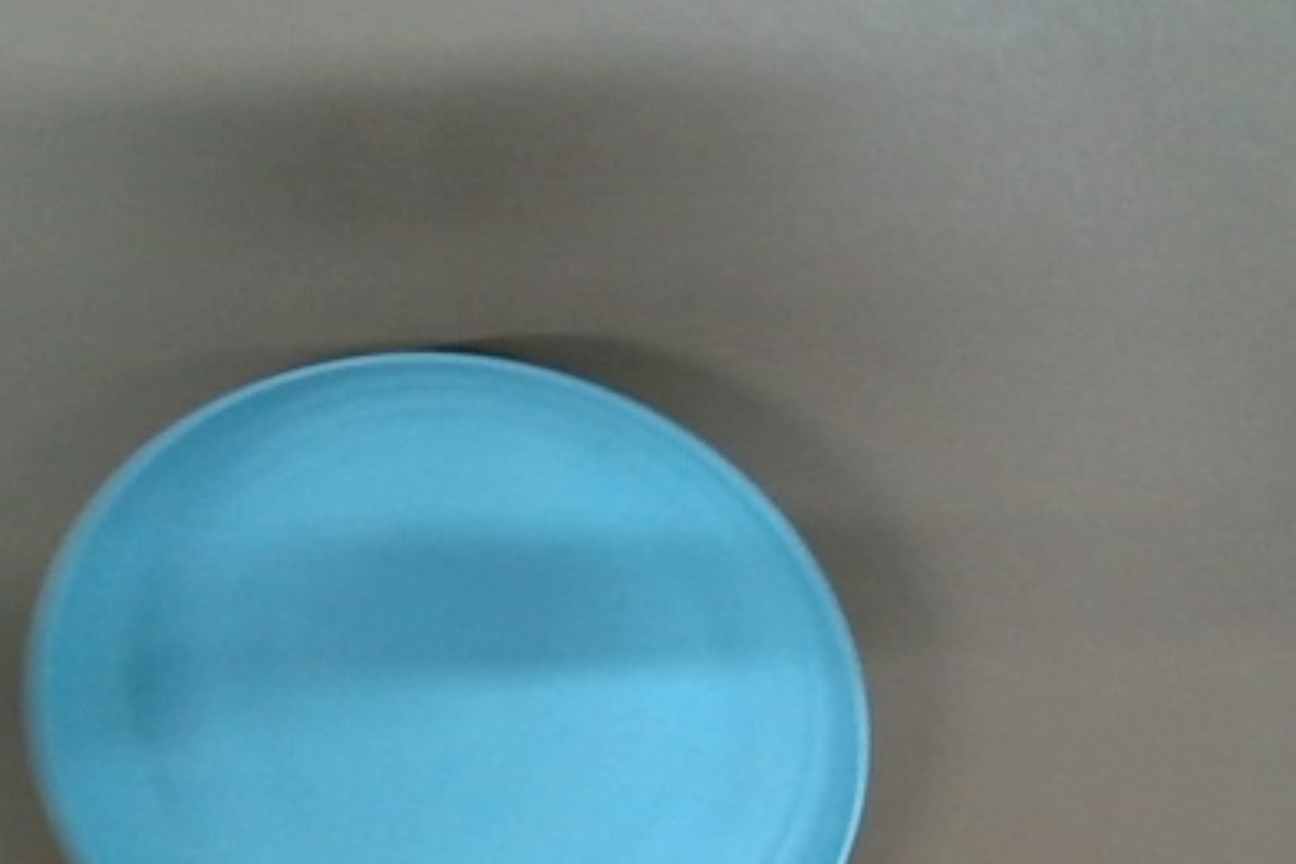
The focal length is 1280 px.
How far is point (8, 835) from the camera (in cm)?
34.6
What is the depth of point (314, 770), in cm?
33.5
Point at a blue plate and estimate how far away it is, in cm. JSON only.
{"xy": [446, 707], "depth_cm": 33.0}
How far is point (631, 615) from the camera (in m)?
0.32
